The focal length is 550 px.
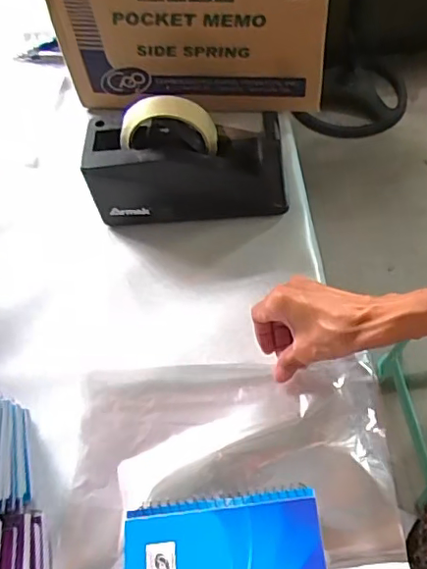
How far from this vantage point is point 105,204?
591 millimetres

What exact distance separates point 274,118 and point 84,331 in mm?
287

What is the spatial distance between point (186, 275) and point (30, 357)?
0.169 metres

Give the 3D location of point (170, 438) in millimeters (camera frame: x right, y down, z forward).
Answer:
(-36, 131, 480)

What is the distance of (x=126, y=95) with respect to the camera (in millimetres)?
702

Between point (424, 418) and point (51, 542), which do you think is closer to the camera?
point (51, 542)

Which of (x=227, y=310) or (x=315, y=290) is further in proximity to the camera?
(x=227, y=310)

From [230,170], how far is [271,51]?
6.63 inches

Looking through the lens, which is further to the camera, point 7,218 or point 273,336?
point 7,218

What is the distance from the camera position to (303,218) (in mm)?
598

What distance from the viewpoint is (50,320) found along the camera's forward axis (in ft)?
1.866

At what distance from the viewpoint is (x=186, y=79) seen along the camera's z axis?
2.205ft

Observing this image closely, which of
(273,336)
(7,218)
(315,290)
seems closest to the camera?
(315,290)

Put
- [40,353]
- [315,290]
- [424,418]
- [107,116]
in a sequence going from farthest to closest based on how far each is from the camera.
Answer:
[424,418], [107,116], [40,353], [315,290]

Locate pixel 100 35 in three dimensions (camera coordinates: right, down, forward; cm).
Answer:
(-12.9, -28.7, 63.9)

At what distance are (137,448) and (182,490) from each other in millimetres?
52

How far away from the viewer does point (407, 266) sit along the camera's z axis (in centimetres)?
165.0

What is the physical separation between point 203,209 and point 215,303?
0.363ft

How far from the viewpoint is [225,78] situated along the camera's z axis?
659 mm

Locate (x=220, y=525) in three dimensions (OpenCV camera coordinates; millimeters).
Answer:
(5, 165, 382)

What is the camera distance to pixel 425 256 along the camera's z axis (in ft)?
5.420

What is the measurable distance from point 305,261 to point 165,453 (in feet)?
0.774

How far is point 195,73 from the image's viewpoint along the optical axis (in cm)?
66.0
